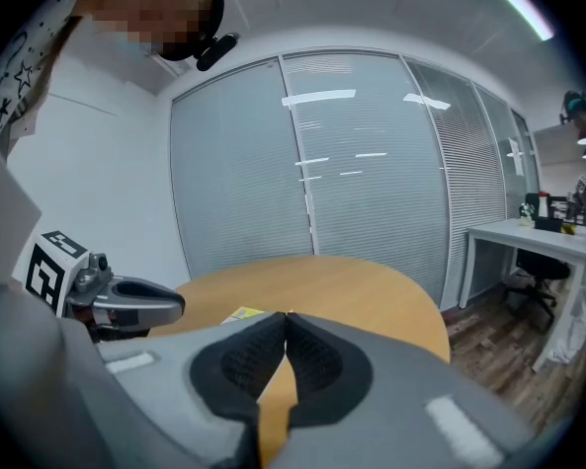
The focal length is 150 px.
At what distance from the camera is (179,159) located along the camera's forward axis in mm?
989

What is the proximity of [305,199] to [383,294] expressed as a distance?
2.392ft

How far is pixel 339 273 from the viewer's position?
581 mm

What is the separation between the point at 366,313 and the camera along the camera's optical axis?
309 mm

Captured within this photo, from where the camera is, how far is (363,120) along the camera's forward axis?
845 millimetres

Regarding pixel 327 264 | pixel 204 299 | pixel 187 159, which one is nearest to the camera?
pixel 204 299

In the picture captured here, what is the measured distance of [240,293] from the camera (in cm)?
50.3

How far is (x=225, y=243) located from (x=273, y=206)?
0.45m

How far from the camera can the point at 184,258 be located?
1.09 m

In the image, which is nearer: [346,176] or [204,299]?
[204,299]

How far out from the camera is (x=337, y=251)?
982 millimetres

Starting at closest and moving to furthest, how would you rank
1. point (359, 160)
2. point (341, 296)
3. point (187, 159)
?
1. point (341, 296)
2. point (359, 160)
3. point (187, 159)

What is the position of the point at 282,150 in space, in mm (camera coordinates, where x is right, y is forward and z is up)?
(-70, 925, 566)

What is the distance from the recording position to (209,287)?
1.916 ft

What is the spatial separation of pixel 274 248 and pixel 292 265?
0.917 feet

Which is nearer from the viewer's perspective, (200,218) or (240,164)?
(240,164)

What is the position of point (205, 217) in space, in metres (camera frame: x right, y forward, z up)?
(-0.673, 1.033, 0.132)

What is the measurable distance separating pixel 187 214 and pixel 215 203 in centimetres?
29.7

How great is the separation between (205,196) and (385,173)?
51.52 inches

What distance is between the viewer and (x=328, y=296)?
0.42 metres

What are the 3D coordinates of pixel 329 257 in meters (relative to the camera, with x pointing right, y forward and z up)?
(0.210, 0.834, -0.130)

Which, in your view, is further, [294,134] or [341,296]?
[294,134]

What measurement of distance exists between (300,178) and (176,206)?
3.430 feet
